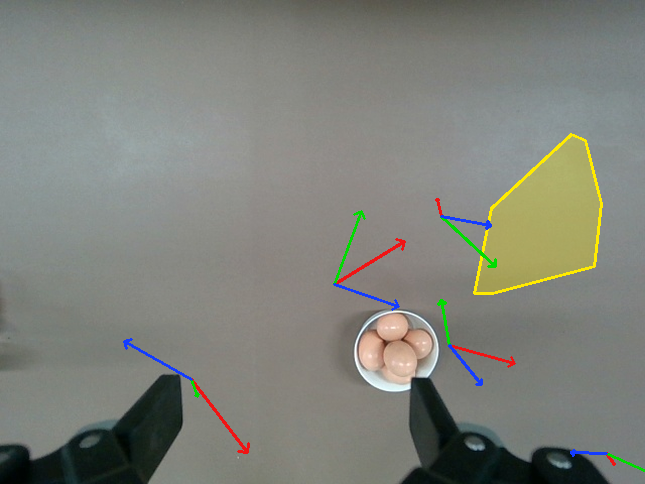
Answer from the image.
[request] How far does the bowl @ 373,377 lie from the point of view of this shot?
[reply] The depth of the bowl @ 373,377 is 551 mm.
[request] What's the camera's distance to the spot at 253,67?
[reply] The spot at 253,67 has a depth from the camera of 530 mm.
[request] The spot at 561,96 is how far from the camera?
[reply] The spot at 561,96 appears at a camera distance of 543 mm.
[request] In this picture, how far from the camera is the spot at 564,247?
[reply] The camera is separated from the spot at 564,247 by 572 mm.
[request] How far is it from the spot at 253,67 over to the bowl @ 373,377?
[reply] From the spot at 253,67 to the bowl @ 373,377 it is 462 mm.
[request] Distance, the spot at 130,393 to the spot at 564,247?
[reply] From the spot at 130,393 to the spot at 564,247 it is 688 mm.
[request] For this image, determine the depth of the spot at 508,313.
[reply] The spot at 508,313 lies at roughly 584 mm from the camera.
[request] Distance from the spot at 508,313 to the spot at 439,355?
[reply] The real-world distance between the spot at 439,355 and the spot at 508,313 is approximately 121 mm.
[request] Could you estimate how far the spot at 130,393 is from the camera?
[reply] The depth at the spot at 130,393 is 590 mm.
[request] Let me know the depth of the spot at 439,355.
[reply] The range from the camera to the spot at 439,355 is 590 mm.
